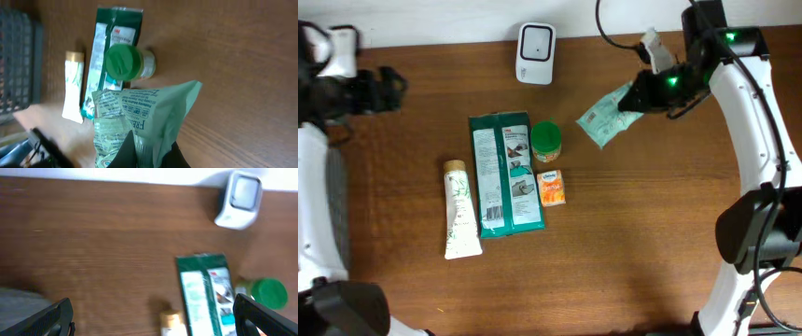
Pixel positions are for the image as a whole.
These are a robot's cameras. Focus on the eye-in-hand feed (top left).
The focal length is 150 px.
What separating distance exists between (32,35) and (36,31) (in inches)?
0.82

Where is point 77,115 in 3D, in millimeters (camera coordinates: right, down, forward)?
(-211, 96, 450)

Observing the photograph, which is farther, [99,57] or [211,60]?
[99,57]

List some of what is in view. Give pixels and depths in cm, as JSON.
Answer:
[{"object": "dark grid", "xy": [19, 60], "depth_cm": 51.1}]

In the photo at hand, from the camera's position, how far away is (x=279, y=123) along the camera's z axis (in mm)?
218

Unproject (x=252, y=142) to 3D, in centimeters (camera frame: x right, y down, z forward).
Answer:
(16.6, 9.2, 23.6)

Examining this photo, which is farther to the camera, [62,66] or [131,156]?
[62,66]

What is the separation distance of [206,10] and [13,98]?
643mm

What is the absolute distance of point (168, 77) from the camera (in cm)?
30.7

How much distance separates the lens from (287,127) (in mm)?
214

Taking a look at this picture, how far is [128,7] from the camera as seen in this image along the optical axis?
0.35 m

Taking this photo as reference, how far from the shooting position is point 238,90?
0.798ft

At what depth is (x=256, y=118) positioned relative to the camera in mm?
232

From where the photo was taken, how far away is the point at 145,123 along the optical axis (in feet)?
0.25

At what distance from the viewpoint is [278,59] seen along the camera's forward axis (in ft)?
0.71

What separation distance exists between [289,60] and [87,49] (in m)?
0.44

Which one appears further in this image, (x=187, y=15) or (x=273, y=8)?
(x=187, y=15)

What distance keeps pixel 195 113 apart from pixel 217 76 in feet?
0.25
